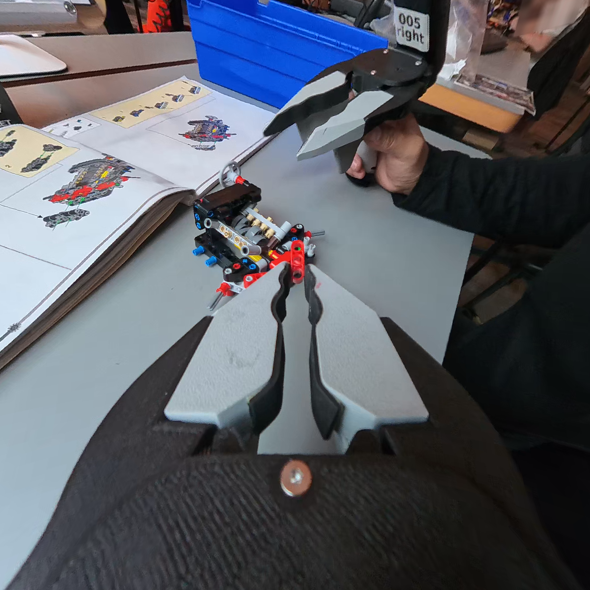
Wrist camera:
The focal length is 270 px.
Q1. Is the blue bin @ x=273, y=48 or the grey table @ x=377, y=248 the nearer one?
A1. The grey table.

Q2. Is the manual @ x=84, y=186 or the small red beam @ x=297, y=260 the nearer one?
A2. The small red beam.

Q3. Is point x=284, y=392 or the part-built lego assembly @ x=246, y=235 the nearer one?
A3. Point x=284, y=392.

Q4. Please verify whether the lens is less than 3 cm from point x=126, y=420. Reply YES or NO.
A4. NO.

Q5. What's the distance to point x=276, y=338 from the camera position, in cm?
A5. 8.7 cm.

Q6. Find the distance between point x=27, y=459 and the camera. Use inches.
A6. 5.2 in.

